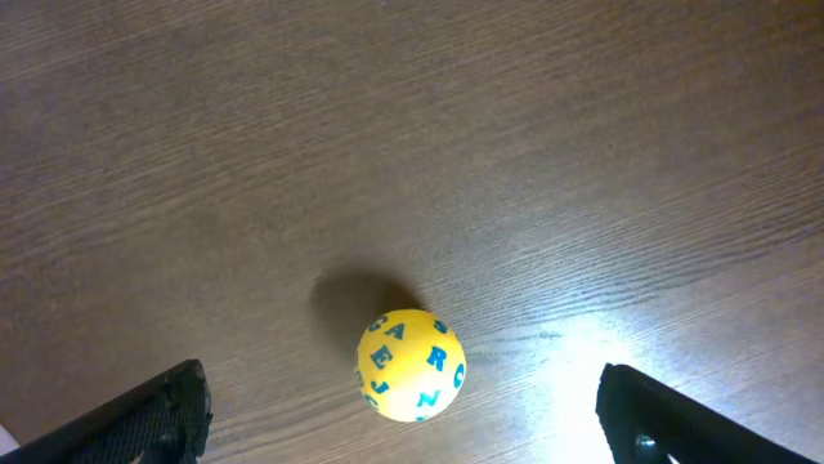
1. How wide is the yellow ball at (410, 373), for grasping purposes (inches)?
Approximately 2.4 inches.
